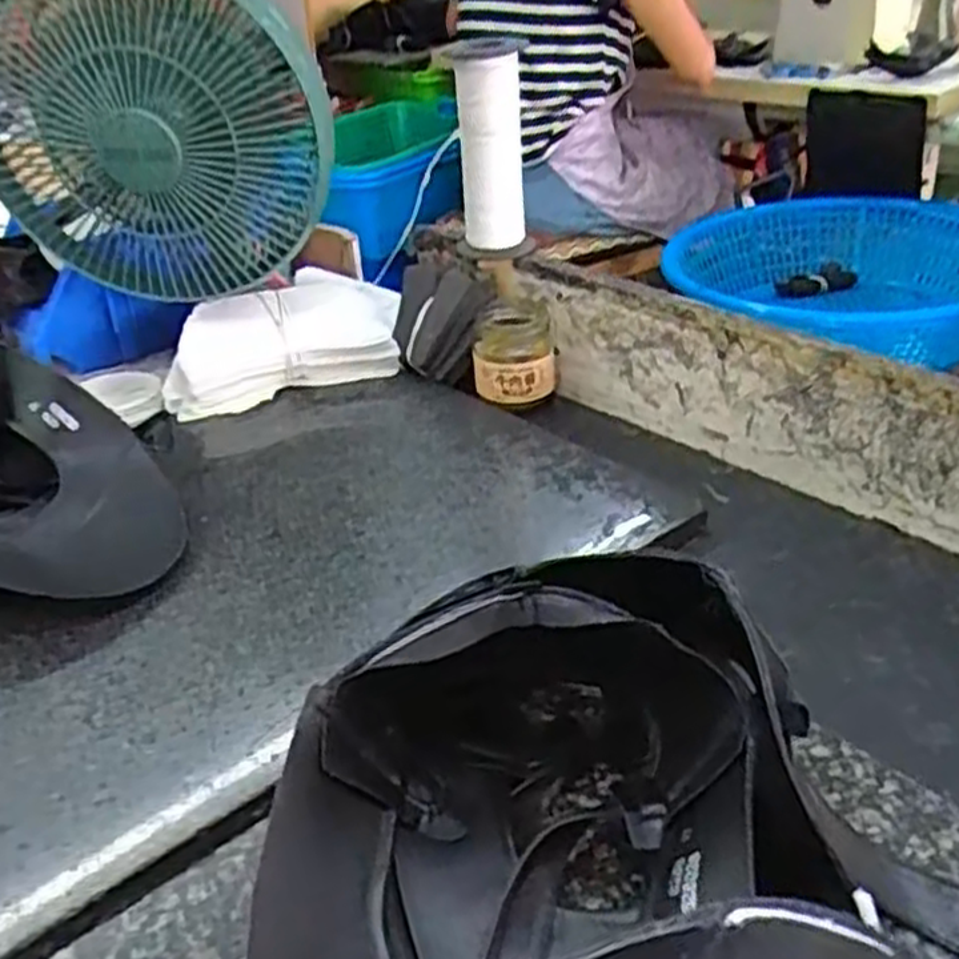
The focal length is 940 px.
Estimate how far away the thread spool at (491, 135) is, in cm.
67.8
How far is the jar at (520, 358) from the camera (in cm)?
69.8
